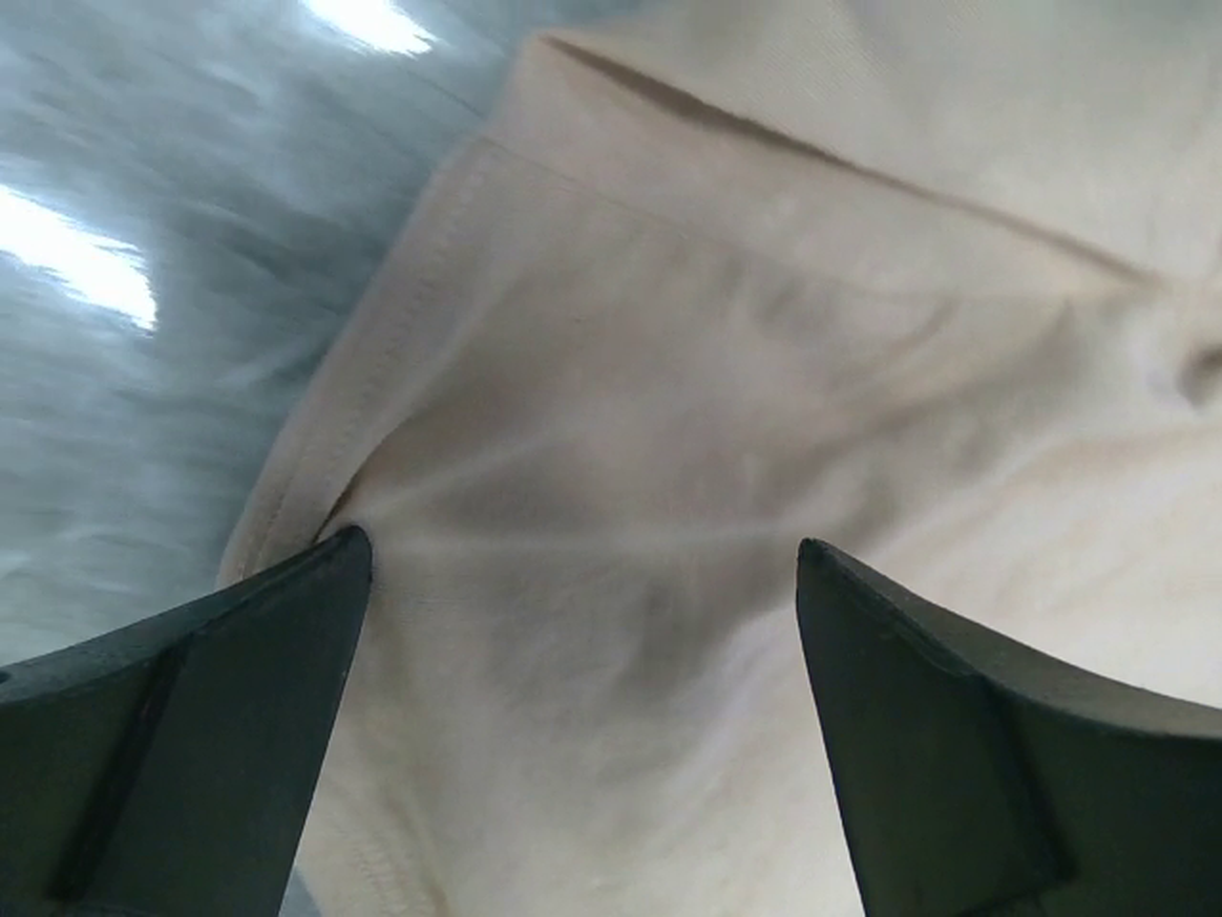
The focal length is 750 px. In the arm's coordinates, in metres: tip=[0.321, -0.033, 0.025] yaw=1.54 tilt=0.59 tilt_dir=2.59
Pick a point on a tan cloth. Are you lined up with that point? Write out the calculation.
Tan cloth: at (898, 319)
Spot straight below the gripper: (563, 526)
Gap right in the image: about 0.078 m
Gap up in the image: about 0.040 m
Image right, in the arm's axes = (cos(yaw), sin(yaw)) = (cos(1.54), sin(1.54)) = (0.031, 1.000)
Image up, in the arm's axes = (-sin(yaw), cos(yaw)) = (-1.000, 0.031)
Move = gap right * image right + gap up * image up = 0.078 * (0.031, 1.000) + 0.040 * (-1.000, 0.031) = (-0.038, 0.079) m
New position = tip + move = (0.321, -0.033) + (-0.038, 0.079) = (0.283, 0.046) m
Distance to move = sqrt((-0.038)^2 + 0.079^2) = 0.088 m
Lined up (within 0.02 m)? 0.088 >= 0.02, so no
